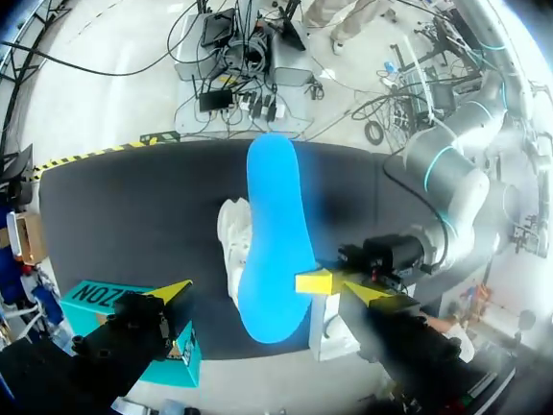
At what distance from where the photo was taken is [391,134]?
1425 mm

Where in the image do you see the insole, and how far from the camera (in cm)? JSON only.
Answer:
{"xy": [274, 220], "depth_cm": 21.6}

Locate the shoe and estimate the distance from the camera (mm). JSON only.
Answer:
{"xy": [229, 243], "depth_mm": 427}

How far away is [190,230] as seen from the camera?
49.0cm

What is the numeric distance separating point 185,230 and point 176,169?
0.158 metres

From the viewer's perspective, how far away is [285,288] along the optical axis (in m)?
0.215

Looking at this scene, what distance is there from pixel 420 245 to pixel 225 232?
385mm

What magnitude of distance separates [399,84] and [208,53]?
1.684m

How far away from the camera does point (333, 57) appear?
1.272 m

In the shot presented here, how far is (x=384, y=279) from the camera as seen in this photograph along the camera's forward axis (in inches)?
7.77

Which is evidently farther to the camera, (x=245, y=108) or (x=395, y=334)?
(x=245, y=108)

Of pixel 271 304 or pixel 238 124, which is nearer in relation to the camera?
pixel 271 304

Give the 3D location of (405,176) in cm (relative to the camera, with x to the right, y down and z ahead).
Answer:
(46.4, -11.4, 61.8)

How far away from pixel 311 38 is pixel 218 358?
2.076 m

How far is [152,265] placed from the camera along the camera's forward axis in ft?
1.559

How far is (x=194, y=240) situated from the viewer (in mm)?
495

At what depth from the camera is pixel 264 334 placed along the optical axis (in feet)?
0.724

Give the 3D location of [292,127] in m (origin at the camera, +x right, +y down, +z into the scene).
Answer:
(0.100, -0.499, 1.195)

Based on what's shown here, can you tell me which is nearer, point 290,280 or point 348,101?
point 290,280
